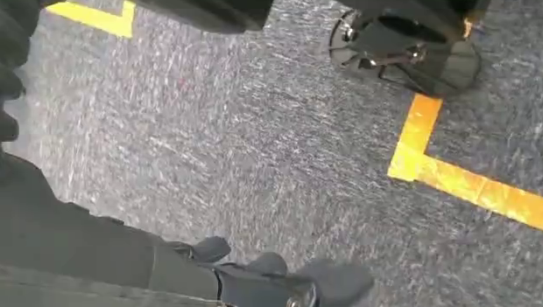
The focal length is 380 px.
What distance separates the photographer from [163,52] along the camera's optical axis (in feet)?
2.730

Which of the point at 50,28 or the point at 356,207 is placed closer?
the point at 356,207

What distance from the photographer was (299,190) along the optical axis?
68.1cm

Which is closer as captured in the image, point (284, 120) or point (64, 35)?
point (284, 120)

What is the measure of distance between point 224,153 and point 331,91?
0.248 metres

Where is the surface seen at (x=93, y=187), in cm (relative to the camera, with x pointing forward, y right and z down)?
(98.6, -46.7, 9.0)

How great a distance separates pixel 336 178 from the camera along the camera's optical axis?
2.126 ft

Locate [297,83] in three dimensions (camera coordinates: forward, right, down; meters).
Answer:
(0.676, 0.046, -0.124)

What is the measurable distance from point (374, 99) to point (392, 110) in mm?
35

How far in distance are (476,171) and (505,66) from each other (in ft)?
0.512

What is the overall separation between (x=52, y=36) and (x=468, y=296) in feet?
3.819

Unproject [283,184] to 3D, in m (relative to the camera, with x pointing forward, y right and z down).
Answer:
(0.696, 0.022, 0.058)

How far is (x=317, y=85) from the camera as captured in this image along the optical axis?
66.0cm

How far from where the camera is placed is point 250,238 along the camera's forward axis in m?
0.734

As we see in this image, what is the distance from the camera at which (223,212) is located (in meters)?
0.763

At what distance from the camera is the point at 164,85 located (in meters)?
0.836

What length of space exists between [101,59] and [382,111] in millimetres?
713

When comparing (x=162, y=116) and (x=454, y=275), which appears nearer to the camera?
(x=454, y=275)

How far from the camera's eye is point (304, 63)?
67.0cm

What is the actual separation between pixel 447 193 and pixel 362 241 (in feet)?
0.509

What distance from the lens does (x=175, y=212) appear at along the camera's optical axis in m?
0.830
